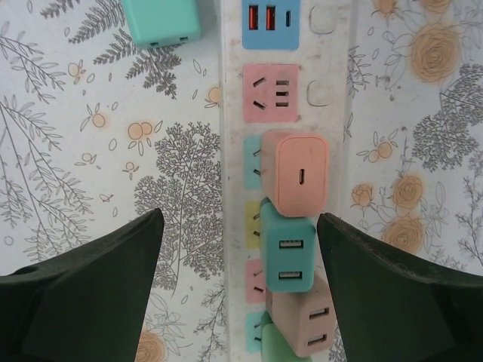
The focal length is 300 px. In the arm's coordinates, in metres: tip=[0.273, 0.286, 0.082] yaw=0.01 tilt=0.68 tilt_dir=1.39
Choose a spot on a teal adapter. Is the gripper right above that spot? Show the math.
Teal adapter: at (158, 23)
Going straight down, the gripper lands at: (230, 196)
Error right in the picture: about -0.040 m
Error up in the picture: about 0.102 m
Picture right, in the arm's axes = (cos(yaw), sin(yaw)) = (cos(0.01), sin(0.01)) = (1.000, 0.010)
Picture up, in the arm's axes = (-sin(yaw), cos(yaw)) = (-0.010, 1.000)
Move = error right * picture right + error up * picture up = -0.040 * (1.000, 0.010) + 0.102 * (-0.010, 1.000) = (-0.041, 0.102) m
New position = tip + move = (0.273, 0.286) + (-0.041, 0.102) = (0.232, 0.388) m
Distance to move = sqrt((-0.041)^2 + 0.102^2) = 0.110 m
Lined up (within 0.02 m)? 0.110 >= 0.02, so no
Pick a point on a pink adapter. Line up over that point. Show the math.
Pink adapter: at (294, 171)
Going straight down, the gripper lands at: (230, 196)
Error right in the picture: about 0.027 m
Error up in the picture: about 0.024 m
Picture right, in the arm's axes = (cos(yaw), sin(yaw)) = (cos(0.01), sin(0.01)) = (1.000, 0.010)
Picture up, in the arm's axes = (-sin(yaw), cos(yaw)) = (-0.010, 1.000)
Move = error right * picture right + error up * picture up = 0.027 * (1.000, 0.010) + 0.024 * (-0.010, 1.000) = (0.027, 0.024) m
New position = tip + move = (0.273, 0.286) + (0.027, 0.024) = (0.300, 0.310) m
Distance to move = sqrt(0.027^2 + 0.024^2) = 0.036 m
Lined up to begin with (within 0.02 m)? 0.036 >= 0.02, so no
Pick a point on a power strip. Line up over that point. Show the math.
Power strip: at (311, 59)
Going straight down, the gripper lands at: (230, 196)
Error right in the picture: about 0.049 m
Error up in the picture: about 0.085 m
Picture right, in the arm's axes = (cos(yaw), sin(yaw)) = (cos(0.01), sin(0.01)) = (1.000, 0.010)
Picture up, in the arm's axes = (-sin(yaw), cos(yaw)) = (-0.010, 1.000)
Move = error right * picture right + error up * picture up = 0.049 * (1.000, 0.010) + 0.085 * (-0.010, 1.000) = (0.048, 0.085) m
New position = tip + move = (0.273, 0.286) + (0.048, 0.085) = (0.321, 0.371) m
Distance to move = sqrt(0.048^2 + 0.085^2) = 0.098 m
Lined up to begin with (within 0.02 m)? 0.098 >= 0.02, so no
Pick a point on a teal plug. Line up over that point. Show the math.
Teal plug: at (275, 348)
Going straight down, the gripper lands at: (230, 196)
Error right in the picture: about 0.023 m
Error up in the picture: about -0.086 m
Picture right, in the arm's axes = (cos(yaw), sin(yaw)) = (cos(0.01), sin(0.01)) = (1.000, 0.010)
Picture up, in the arm's axes = (-sin(yaw), cos(yaw)) = (-0.010, 1.000)
Move = error right * picture right + error up * picture up = 0.023 * (1.000, 0.010) + (-0.086) * (-0.010, 1.000) = (0.024, -0.086) m
New position = tip + move = (0.273, 0.286) + (0.024, -0.086) = (0.297, 0.200) m
Distance to move = sqrt(0.024^2 + (-0.086)^2) = 0.089 m
Lined up to begin with (within 0.02 m)? 0.089 >= 0.02, so no
